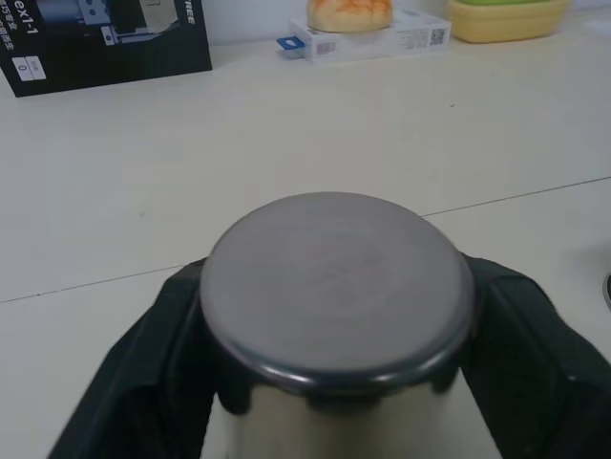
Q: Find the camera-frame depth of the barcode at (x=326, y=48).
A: 0.427 meters
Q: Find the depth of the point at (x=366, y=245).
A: 0.075 meters
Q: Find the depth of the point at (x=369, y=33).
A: 0.425 meters
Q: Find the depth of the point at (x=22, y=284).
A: 0.180 meters
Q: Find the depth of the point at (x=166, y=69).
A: 0.417 meters
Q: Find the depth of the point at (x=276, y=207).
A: 0.083 meters
